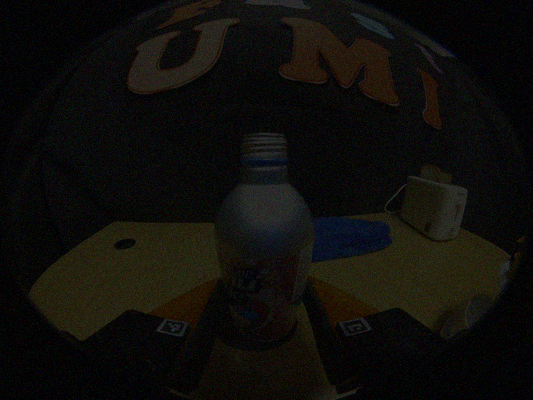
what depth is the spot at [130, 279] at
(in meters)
0.216 m
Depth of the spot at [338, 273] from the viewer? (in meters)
0.270 m
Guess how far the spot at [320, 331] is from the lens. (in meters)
0.067 m
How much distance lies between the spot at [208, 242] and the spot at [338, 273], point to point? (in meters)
0.275 m
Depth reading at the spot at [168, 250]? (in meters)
0.321 m
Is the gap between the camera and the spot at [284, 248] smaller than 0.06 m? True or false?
False
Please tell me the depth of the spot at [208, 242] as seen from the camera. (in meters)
0.368 m
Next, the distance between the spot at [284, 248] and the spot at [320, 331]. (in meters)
0.059 m
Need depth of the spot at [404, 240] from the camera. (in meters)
0.338 m
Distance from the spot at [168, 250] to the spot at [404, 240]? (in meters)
0.556 m
